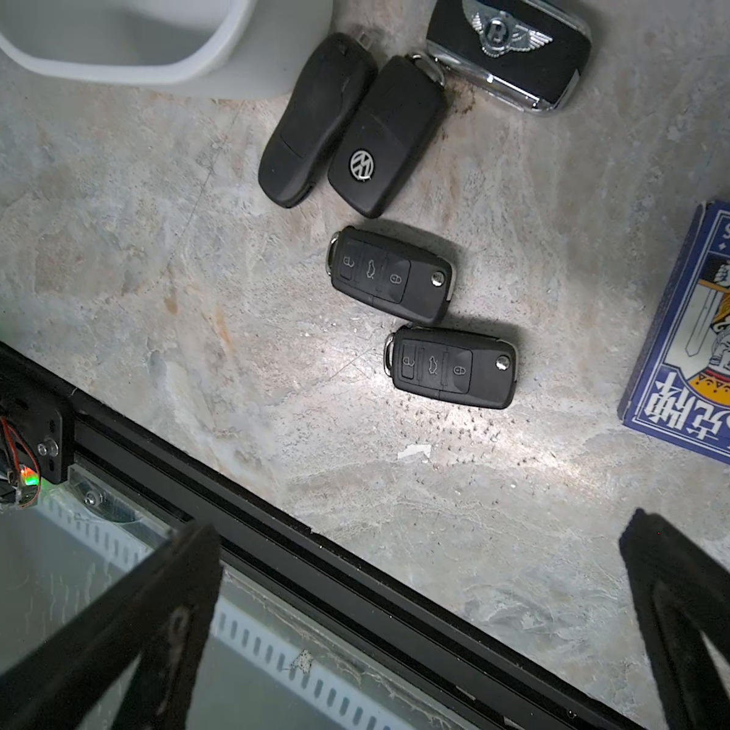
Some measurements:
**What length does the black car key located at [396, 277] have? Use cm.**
6.9 cm

